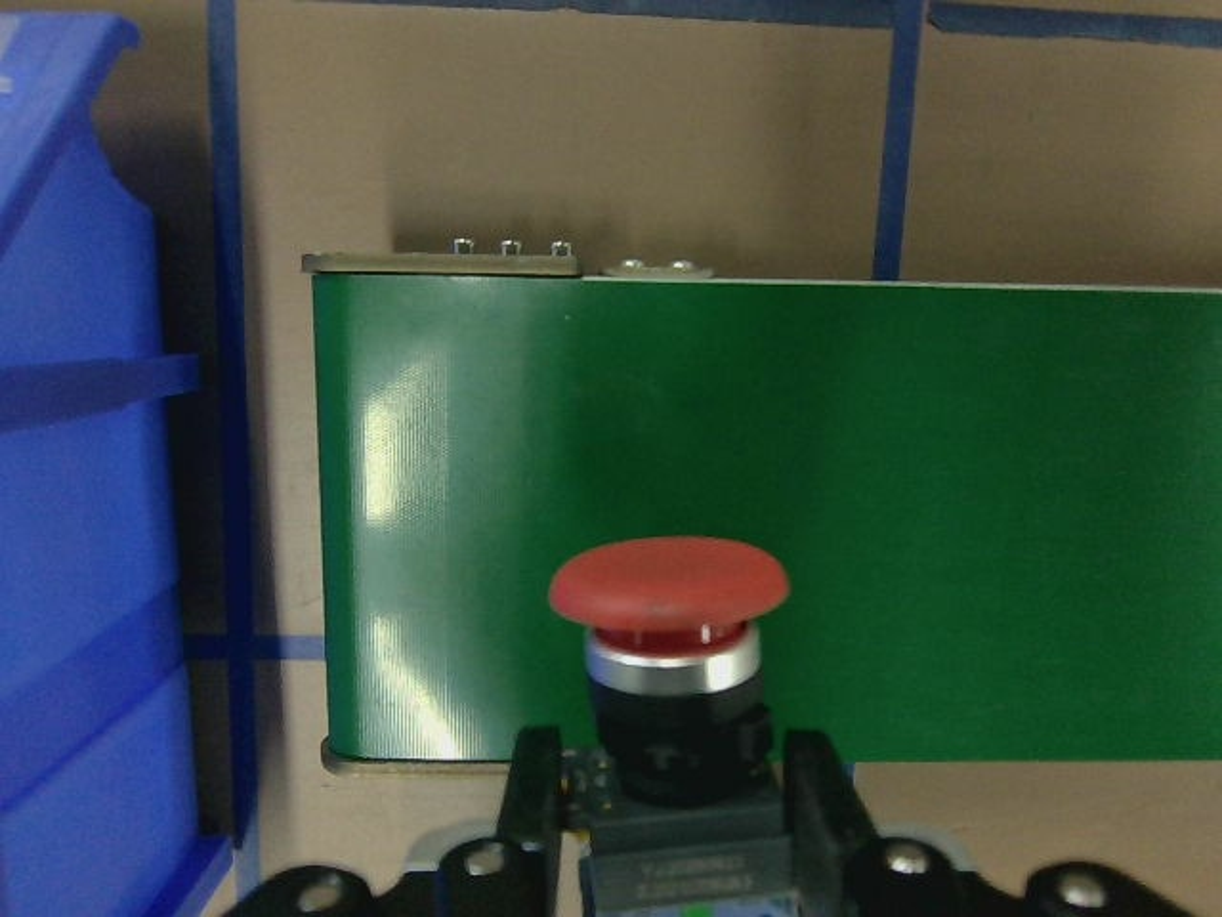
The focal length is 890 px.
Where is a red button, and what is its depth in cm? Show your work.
Pixel: (646, 583)
Opposite edges: (552, 584), (787, 584)
Span in pixels = 787 − 552 = 235 px
Real span ≈ 4.2 cm
Distance = focal length × real span / span in pixels = 890 × 4.2 / 235 = 15.9 cm
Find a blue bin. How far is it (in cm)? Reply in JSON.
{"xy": [100, 831], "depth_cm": 27.8}
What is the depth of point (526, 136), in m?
0.316
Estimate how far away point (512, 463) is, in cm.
26.8
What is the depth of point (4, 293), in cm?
21.8
